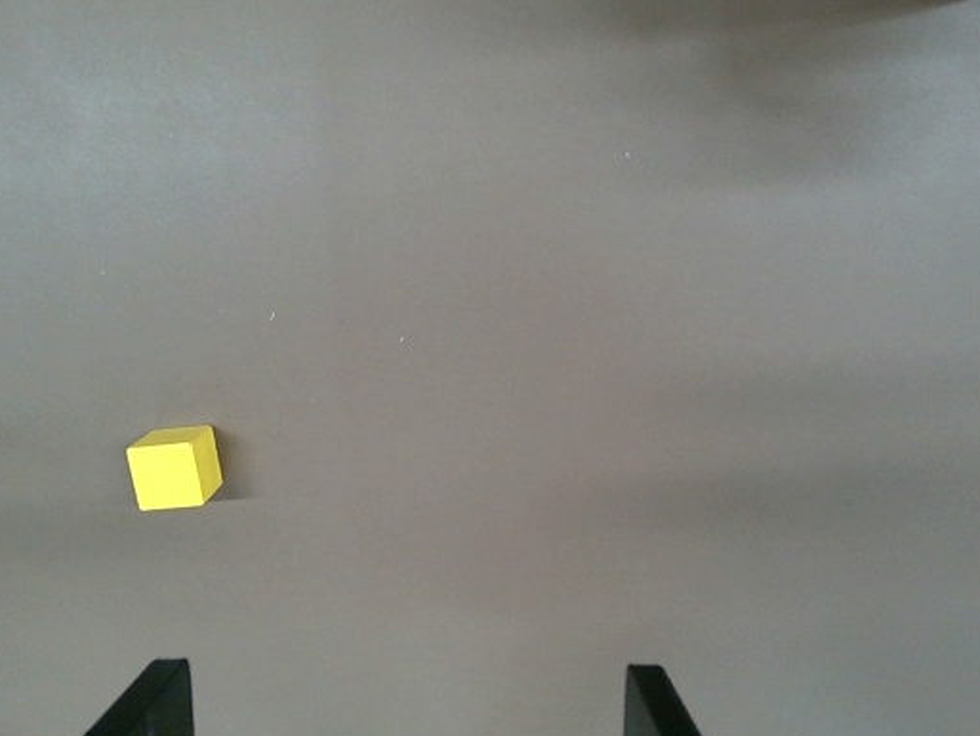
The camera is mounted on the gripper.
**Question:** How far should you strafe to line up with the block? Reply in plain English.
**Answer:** 20.1 cm to the left.

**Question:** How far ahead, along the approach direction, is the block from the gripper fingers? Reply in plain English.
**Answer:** Close to 37.8 cm.

